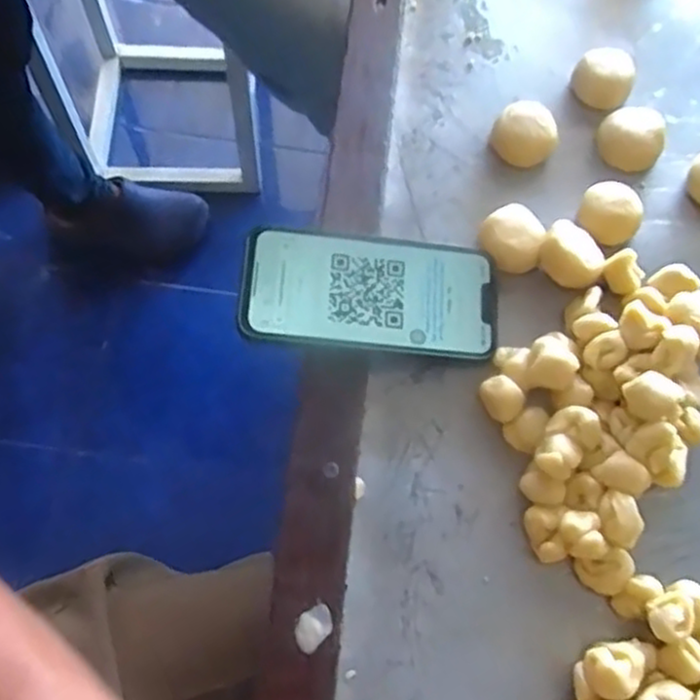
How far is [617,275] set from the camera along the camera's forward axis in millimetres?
430

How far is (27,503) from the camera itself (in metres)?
1.057

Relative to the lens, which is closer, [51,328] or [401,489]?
[401,489]

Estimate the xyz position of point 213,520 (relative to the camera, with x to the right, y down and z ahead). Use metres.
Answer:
(-0.190, 0.238, 1.017)

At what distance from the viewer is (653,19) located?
0.531 m

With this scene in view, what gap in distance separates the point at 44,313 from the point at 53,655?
95.6 centimetres

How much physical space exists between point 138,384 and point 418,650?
86.4 centimetres

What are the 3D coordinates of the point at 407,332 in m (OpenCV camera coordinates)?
(0.032, -0.009, 0.411)

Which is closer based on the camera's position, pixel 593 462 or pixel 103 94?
pixel 593 462

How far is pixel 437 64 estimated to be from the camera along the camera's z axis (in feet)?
1.650

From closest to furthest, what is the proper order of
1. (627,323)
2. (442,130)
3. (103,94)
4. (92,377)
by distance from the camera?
(627,323), (442,130), (92,377), (103,94)

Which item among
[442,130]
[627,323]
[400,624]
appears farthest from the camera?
[442,130]

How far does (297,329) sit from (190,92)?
1040 millimetres

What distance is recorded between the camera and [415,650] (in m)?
0.362

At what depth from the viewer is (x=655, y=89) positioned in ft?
1.646

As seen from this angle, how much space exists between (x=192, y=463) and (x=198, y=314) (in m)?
0.241

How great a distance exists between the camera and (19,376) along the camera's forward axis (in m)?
1.143

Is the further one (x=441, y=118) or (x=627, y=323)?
(x=441, y=118)

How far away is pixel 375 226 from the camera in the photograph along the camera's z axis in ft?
1.451

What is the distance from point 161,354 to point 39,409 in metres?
0.200

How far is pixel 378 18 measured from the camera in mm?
507

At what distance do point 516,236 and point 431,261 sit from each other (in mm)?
52

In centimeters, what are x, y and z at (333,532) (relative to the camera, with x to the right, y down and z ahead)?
(-0.8, 9.4, 37.4)
